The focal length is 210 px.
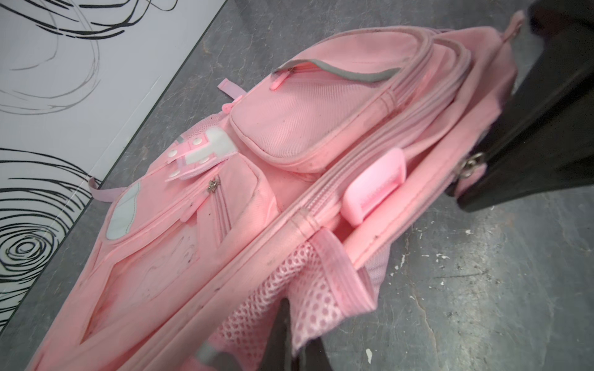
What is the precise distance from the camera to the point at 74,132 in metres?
0.39

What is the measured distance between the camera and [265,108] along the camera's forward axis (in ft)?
0.75

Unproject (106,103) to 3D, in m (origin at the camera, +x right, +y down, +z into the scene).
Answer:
(-0.380, -0.162, 0.417)

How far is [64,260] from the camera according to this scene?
35.2 cm

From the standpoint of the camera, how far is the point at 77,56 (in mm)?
368

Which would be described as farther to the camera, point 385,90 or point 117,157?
point 117,157

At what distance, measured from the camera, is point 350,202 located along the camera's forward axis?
0.288ft

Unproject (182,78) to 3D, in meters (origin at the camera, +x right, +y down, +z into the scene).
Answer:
(-0.259, -0.239, 0.477)

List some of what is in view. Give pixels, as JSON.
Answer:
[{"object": "mesh side pocket", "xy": [286, 280]}]

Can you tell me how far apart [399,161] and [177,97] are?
505mm

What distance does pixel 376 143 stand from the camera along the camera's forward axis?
0.326 feet

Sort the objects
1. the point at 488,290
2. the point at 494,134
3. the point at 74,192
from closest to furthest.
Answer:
1. the point at 494,134
2. the point at 488,290
3. the point at 74,192

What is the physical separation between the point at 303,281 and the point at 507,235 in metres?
0.27

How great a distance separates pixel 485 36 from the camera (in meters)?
0.12

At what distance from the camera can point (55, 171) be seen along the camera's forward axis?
37.5 cm

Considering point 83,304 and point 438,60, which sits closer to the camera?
point 438,60

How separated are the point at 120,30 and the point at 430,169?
0.59 metres

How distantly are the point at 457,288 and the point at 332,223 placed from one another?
0.705ft
